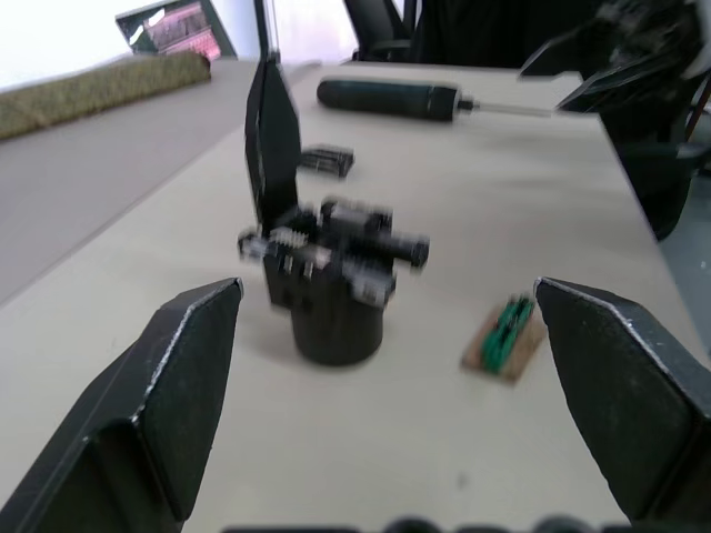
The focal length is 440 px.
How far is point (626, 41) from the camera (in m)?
0.291
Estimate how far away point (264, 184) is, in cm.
18.2
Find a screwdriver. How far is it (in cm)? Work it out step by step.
Position in the image: (416, 100)
Opposite edges: (432, 120), (435, 84)
Size in pixels = sqrt((435 - 432)^2 + (120 - 84)^2) = 36 px
Actual size: about 4.0 cm
Depth = focal length * actual size / size in pixels = 440 * 4.0 / 36 = 48.9 cm
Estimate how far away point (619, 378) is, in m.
0.071
